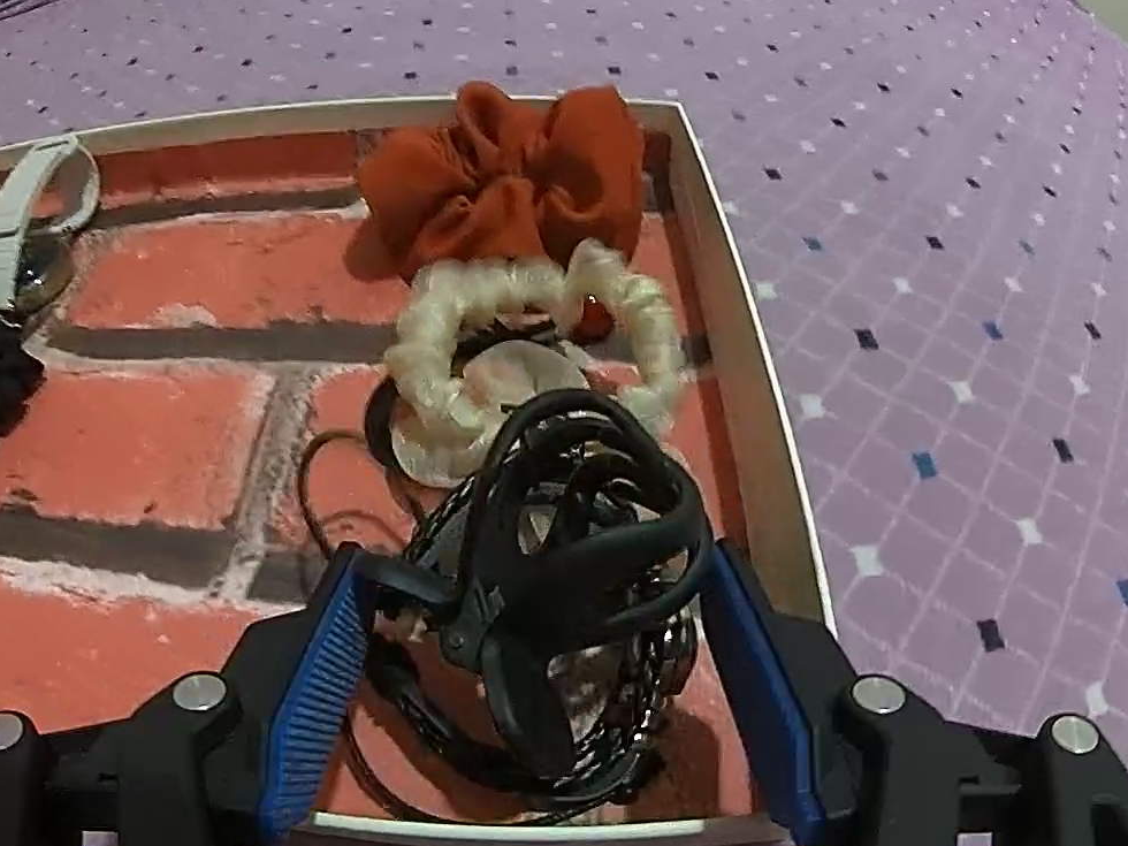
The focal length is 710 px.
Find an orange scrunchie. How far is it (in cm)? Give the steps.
Location: (520, 180)
Opposite edges: (359, 187), (642, 163)
Apparent span = √((642 − 359)² + (187 − 163)²) = 284 px
Actual span ≈ 8.6 cm
Distance from the camera = focal length × actual span / apparent span = 710 × 8.6 / 284 = 21.5 cm
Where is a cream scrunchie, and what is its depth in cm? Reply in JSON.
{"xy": [457, 294], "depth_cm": 17.8}
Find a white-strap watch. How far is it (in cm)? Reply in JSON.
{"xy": [22, 268], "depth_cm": 21.9}
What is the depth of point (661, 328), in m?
0.161
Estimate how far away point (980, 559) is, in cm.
15.2
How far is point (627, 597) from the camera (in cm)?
10.1
